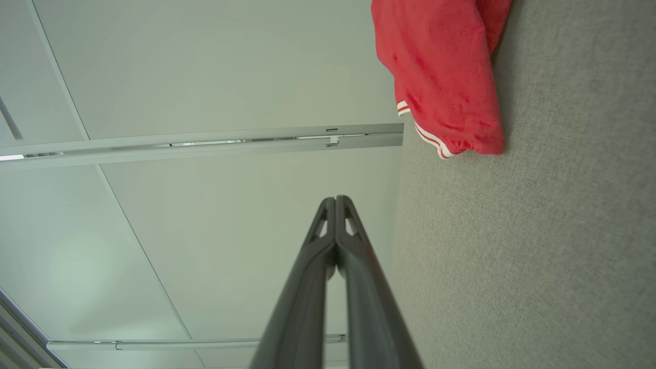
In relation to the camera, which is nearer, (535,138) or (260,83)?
(535,138)

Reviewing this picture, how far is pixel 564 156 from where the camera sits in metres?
0.120

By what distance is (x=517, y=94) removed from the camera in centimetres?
14.2

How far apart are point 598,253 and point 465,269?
4.07 inches

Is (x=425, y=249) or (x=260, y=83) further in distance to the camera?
(x=260, y=83)

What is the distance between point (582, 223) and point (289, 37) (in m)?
0.556

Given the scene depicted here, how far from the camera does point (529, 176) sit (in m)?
0.141

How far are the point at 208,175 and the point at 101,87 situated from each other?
0.965 ft

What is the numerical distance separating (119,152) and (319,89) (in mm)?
507

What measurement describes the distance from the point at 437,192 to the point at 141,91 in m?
0.632

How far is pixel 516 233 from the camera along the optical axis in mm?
153

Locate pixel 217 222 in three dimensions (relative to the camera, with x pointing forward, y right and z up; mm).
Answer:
(698, -308, -110)

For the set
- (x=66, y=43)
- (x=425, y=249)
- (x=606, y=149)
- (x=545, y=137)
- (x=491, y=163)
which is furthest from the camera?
(x=66, y=43)

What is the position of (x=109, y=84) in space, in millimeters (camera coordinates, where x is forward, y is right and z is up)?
(533, -478, 216)

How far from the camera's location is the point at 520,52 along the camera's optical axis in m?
0.137

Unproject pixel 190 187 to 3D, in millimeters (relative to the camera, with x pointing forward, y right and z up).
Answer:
(651, -356, -11)

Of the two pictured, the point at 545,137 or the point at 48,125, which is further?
the point at 48,125

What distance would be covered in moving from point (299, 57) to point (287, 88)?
0.231 ft

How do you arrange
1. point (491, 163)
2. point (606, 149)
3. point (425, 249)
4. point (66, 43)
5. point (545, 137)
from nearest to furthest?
1. point (606, 149)
2. point (545, 137)
3. point (491, 163)
4. point (425, 249)
5. point (66, 43)

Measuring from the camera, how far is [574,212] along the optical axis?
11.8 centimetres

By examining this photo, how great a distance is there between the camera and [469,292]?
20.4 centimetres

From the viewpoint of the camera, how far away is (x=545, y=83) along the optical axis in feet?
0.410

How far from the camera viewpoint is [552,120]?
124 mm
